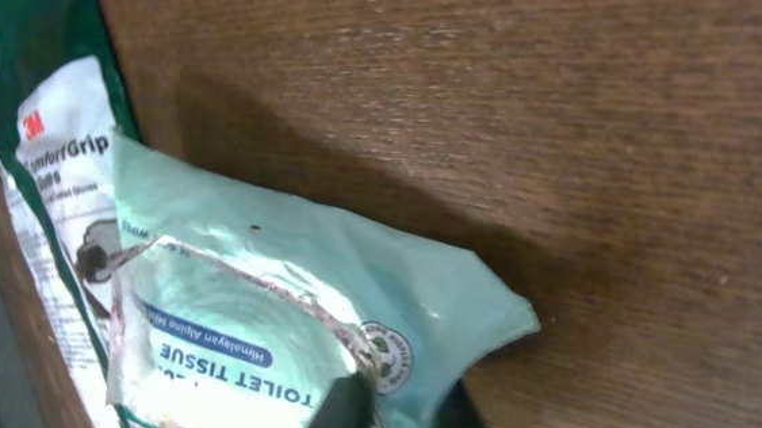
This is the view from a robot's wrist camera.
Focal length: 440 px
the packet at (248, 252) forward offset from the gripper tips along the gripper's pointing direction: 0.6 inches.
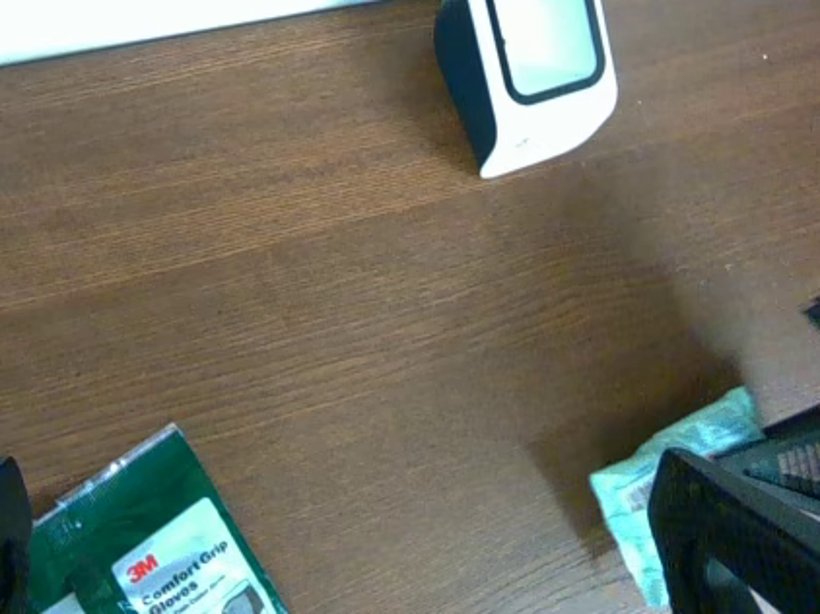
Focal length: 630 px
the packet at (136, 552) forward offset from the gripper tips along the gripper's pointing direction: 6.4 inches.
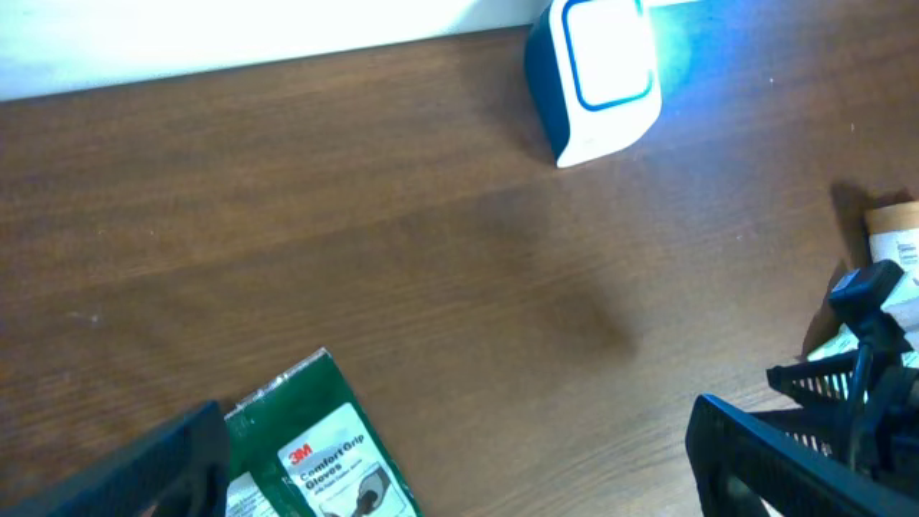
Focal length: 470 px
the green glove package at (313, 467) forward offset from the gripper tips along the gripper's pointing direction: 6.3 inches.
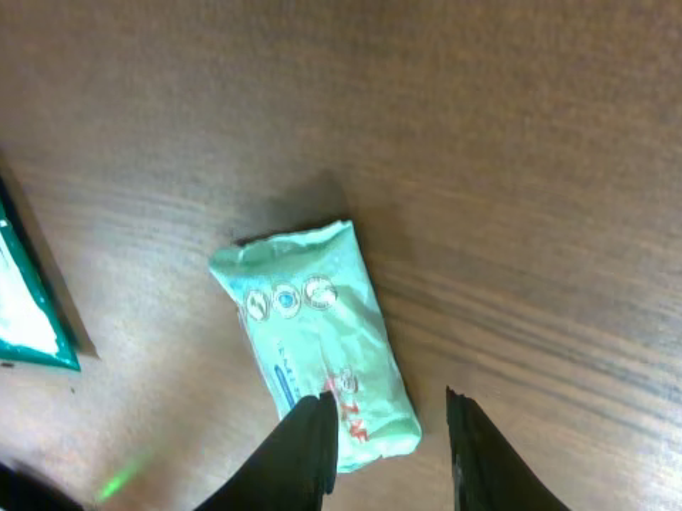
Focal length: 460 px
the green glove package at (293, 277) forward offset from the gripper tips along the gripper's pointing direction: 3.5 inches.
